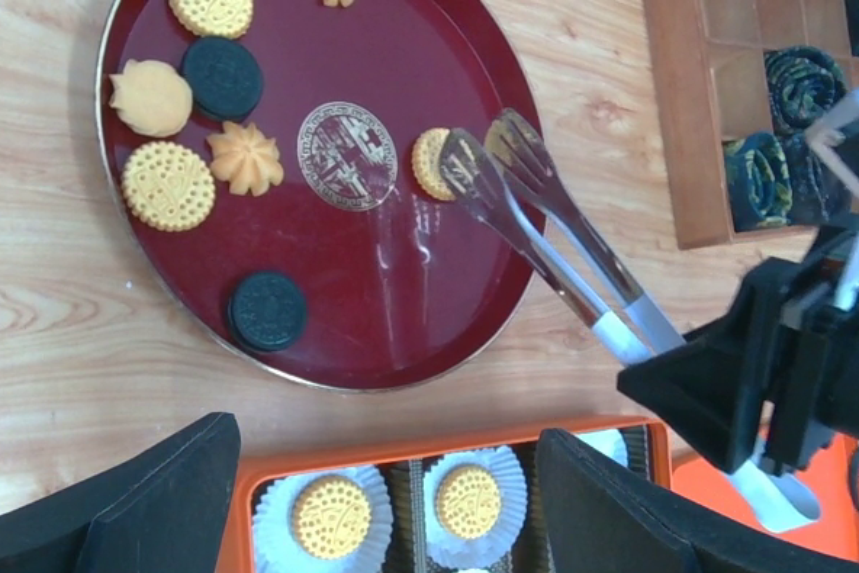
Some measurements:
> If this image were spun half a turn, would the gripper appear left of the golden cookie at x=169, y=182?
yes
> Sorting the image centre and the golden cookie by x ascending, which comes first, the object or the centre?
the object
